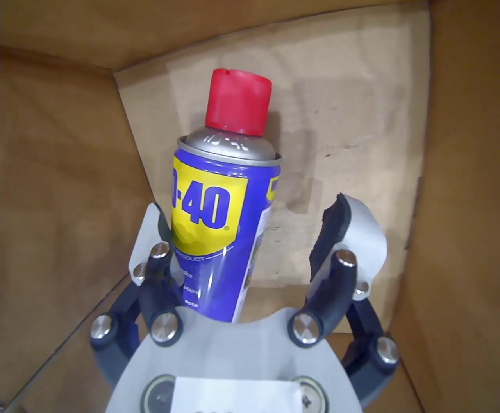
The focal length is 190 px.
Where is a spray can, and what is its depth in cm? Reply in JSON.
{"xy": [226, 169], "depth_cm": 8.3}
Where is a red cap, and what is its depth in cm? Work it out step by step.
Position in the image: (238, 98)
Opposite edges: (208, 96), (268, 106)
Size in pixels = √((268 - 208)² + (106 - 96)²) = 61 px
Physical size ≈ 2.9 cm
Depth = focal length × physical size / size in pixels = 190 × 2.9 / 61 = 9.0 cm
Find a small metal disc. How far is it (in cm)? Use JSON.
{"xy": [309, 387], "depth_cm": 4.6}
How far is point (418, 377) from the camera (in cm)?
14.0
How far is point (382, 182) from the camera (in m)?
0.135
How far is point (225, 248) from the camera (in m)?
0.099
